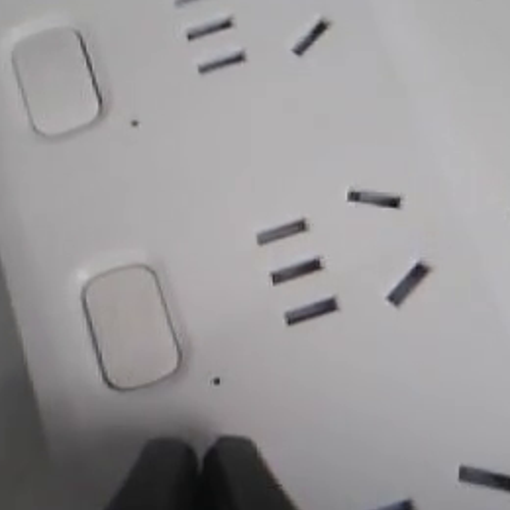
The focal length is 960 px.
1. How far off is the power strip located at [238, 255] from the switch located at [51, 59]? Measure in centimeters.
Around 4.2 cm, point to point.
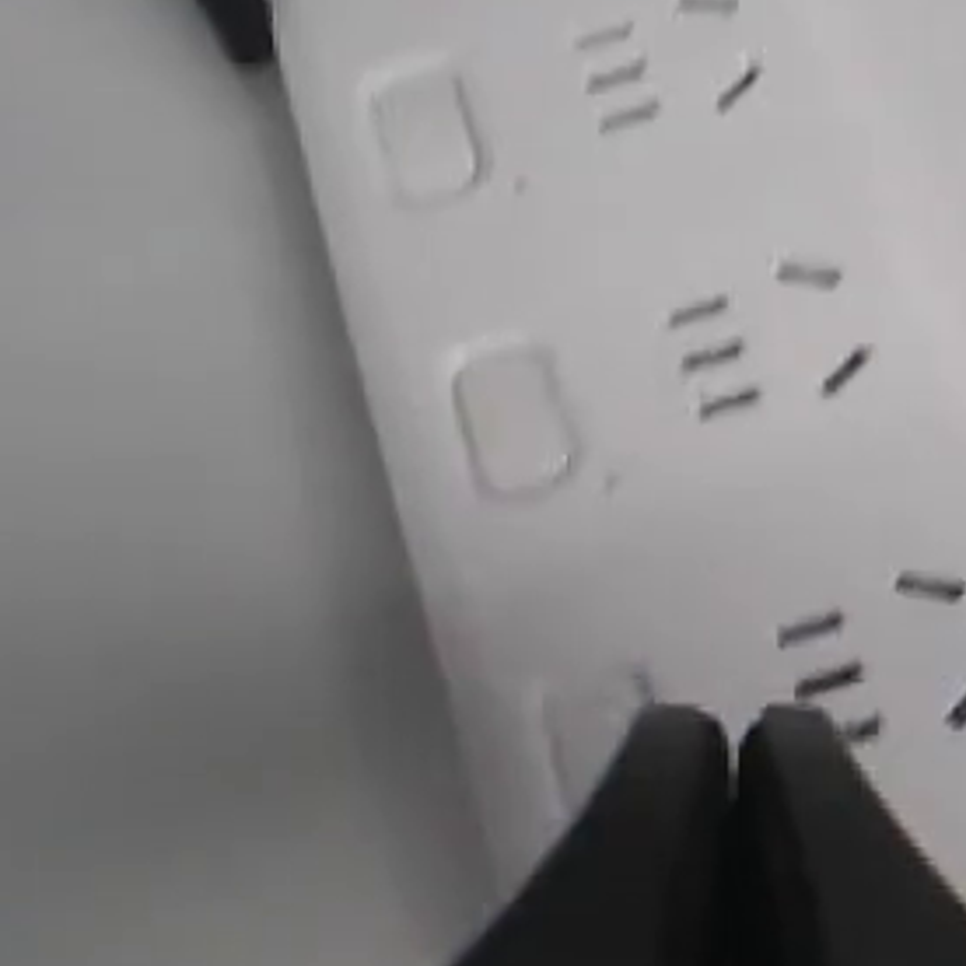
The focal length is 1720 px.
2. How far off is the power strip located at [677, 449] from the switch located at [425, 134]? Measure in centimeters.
Around 5.3 cm, point to point.
